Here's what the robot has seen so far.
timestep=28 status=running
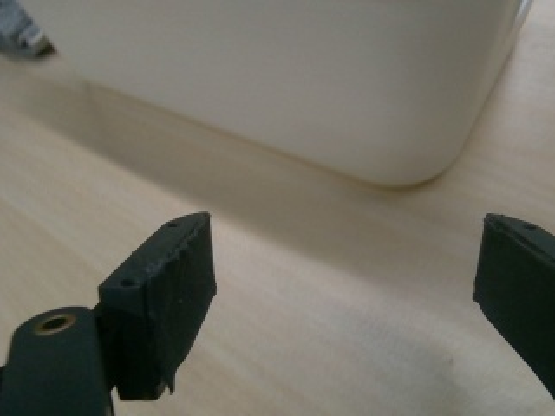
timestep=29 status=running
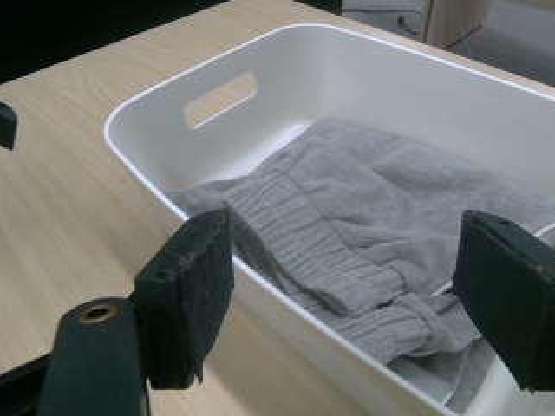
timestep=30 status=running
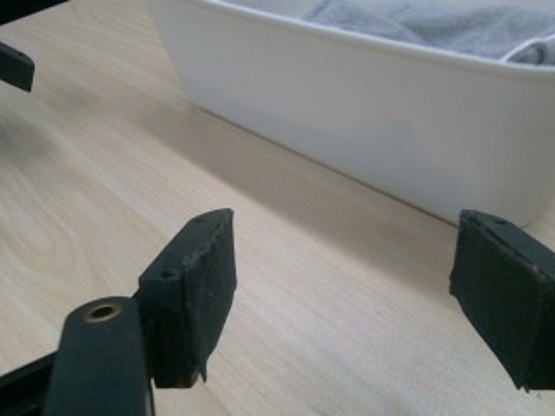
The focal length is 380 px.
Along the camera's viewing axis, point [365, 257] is 187 mm out.
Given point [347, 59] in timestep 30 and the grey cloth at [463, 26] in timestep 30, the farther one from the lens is the grey cloth at [463, 26] in timestep 30.
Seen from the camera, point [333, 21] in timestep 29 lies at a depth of 527 mm.
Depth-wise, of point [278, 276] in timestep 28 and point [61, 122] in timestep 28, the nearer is point [278, 276] in timestep 28.
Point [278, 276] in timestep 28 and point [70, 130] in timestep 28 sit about 174 mm from each other.
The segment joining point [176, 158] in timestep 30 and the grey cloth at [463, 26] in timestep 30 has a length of 219 mm.
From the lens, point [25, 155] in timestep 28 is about 241 mm away.
